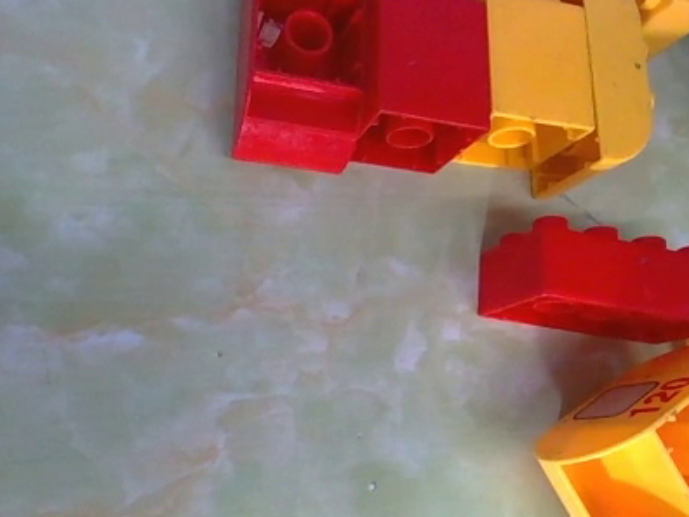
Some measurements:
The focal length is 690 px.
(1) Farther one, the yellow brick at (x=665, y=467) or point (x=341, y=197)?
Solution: point (x=341, y=197)
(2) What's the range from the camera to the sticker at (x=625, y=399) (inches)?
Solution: 7.6
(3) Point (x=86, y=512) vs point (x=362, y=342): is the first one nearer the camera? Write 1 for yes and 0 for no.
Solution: 1
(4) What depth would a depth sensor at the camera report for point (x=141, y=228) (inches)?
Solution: 7.0
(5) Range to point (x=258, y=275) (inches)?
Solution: 7.3
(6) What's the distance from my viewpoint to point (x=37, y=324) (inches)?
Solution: 6.4
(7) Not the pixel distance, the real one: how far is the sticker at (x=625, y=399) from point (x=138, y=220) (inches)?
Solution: 5.5
